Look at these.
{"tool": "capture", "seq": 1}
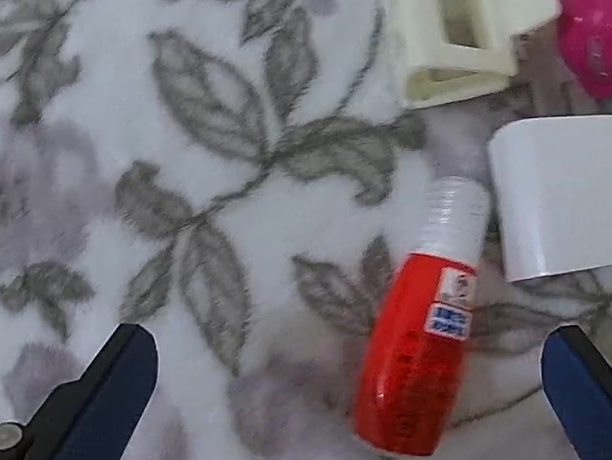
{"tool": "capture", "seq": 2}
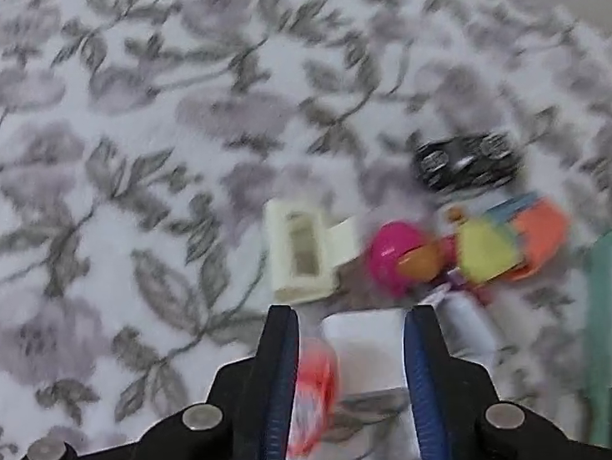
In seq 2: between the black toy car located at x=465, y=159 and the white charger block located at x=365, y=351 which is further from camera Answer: I'd go with the black toy car.
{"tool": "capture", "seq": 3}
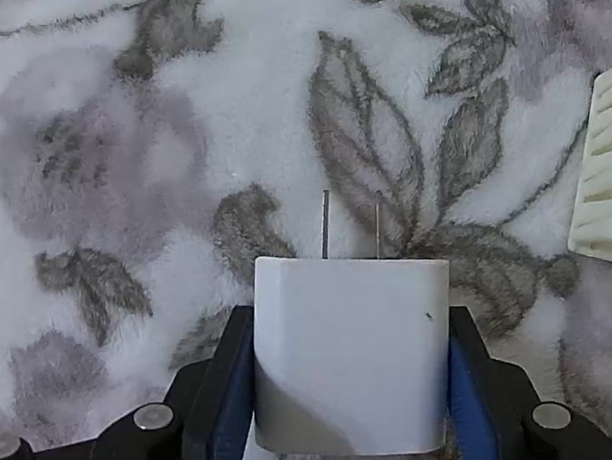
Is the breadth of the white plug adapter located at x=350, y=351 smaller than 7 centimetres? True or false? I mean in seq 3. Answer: True.
